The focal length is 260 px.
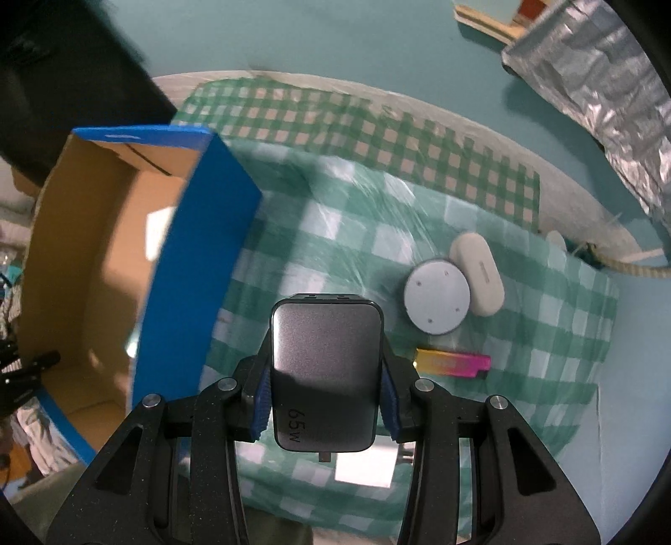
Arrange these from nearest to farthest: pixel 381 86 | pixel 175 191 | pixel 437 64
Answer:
pixel 175 191 → pixel 437 64 → pixel 381 86

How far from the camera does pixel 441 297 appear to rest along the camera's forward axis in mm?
185

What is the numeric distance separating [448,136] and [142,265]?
71.3 cm

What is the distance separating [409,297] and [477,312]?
2.67 inches

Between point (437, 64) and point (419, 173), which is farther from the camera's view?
point (419, 173)

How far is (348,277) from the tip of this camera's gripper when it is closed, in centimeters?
9.8

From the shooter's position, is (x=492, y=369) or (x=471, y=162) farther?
(x=471, y=162)

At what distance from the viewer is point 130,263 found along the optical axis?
0.240m

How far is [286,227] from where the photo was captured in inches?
8.98

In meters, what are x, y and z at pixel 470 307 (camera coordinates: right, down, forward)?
(0.124, 0.031, 0.194)

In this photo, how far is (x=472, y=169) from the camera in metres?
0.560

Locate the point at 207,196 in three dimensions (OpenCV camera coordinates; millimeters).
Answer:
(-73, -46, 145)

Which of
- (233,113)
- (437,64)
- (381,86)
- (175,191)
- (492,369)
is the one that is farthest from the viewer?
(233,113)

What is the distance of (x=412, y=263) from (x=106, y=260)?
14.03 inches

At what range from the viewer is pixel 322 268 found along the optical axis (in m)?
0.222

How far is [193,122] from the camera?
64.5 cm

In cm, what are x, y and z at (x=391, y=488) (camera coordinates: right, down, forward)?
(6.9, 22.7, 19.1)

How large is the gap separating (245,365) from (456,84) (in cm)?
66.6

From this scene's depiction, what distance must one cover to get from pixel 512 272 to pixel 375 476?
22.8cm

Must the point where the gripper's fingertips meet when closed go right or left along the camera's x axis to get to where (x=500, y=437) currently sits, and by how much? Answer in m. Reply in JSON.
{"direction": "right", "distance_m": 0.046}

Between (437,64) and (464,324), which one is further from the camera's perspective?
(437,64)

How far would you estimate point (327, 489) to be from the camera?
197 mm

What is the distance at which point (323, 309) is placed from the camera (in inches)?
3.40

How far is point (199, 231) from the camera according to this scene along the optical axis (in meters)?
0.150

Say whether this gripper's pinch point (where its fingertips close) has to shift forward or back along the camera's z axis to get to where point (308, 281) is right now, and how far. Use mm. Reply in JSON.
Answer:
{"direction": "forward", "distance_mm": 93}

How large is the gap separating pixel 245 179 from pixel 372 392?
0.566ft

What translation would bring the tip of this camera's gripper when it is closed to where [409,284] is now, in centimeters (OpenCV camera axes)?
(6.2, -2.6, 5.9)
